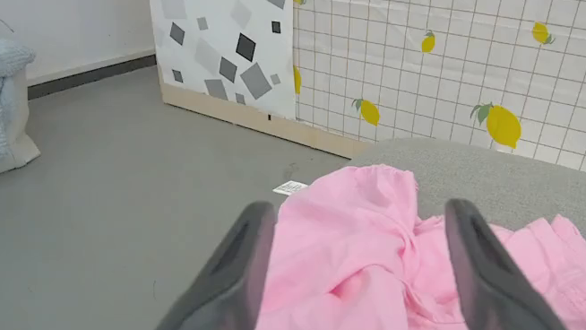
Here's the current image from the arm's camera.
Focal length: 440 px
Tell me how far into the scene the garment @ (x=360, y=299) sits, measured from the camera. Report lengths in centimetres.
23.7
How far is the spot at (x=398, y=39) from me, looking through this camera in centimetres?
97.6
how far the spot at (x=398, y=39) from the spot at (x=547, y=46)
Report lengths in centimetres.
30.7
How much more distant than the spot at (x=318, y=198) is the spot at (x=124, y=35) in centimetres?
141.7
